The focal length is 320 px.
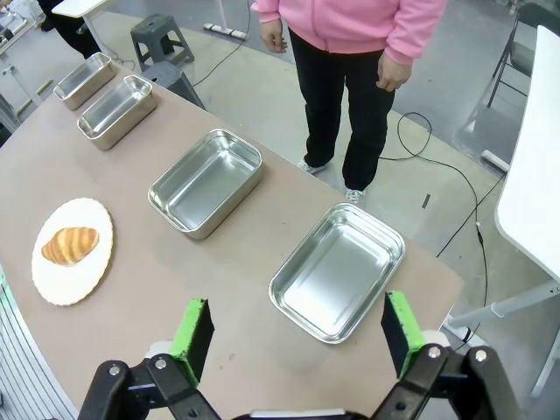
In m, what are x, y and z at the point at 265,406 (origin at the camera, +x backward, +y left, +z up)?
(-0.392, 0.021, -0.269)

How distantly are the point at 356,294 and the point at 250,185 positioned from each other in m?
0.24

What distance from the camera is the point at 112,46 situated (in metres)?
2.47

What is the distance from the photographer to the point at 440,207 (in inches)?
58.03

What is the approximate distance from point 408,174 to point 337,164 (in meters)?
0.39

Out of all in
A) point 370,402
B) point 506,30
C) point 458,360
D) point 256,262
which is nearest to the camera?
point 458,360

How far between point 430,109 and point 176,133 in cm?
170.6

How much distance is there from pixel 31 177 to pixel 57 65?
2832mm

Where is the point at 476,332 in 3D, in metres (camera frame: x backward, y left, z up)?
(-1.138, -0.865, -0.513)

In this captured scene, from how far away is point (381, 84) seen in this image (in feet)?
2.54

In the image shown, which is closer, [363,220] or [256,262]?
[363,220]

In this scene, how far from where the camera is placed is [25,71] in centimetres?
250.5

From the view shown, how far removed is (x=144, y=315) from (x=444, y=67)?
2406 millimetres

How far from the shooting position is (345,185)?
4.888 ft

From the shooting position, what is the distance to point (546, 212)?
0.48m

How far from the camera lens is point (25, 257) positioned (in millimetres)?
533

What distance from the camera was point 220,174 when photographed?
0.57 metres

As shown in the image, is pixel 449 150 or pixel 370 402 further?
pixel 449 150

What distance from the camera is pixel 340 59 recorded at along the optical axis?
880mm

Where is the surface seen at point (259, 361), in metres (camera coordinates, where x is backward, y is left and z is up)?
(-0.422, 0.030, -0.209)

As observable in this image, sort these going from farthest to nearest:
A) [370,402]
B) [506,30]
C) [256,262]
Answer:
[506,30] → [256,262] → [370,402]

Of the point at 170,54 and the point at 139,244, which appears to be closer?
the point at 139,244

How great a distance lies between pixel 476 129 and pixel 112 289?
80.23 inches
